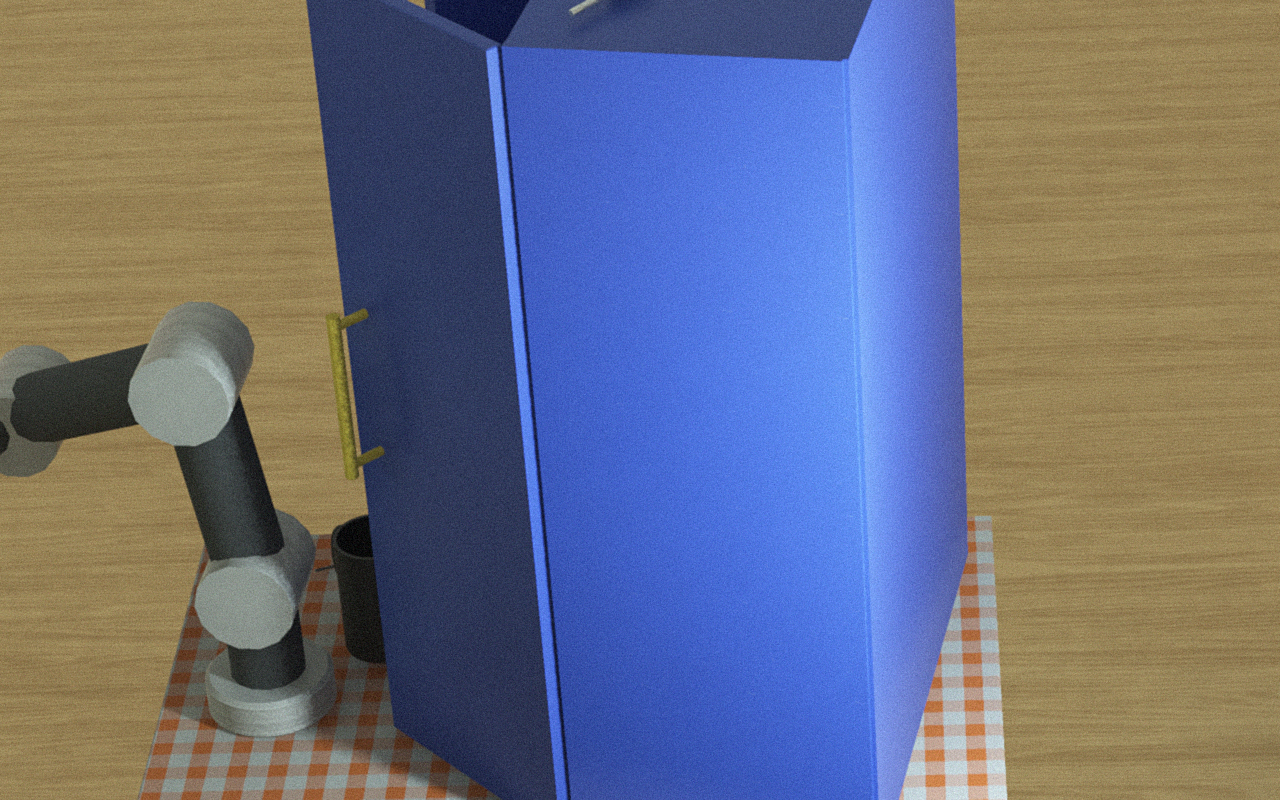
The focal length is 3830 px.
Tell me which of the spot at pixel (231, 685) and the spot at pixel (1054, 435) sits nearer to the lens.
spot at pixel (231, 685)
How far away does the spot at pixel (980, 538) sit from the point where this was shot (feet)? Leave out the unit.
11.0
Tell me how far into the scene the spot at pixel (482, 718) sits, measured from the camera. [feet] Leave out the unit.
9.9
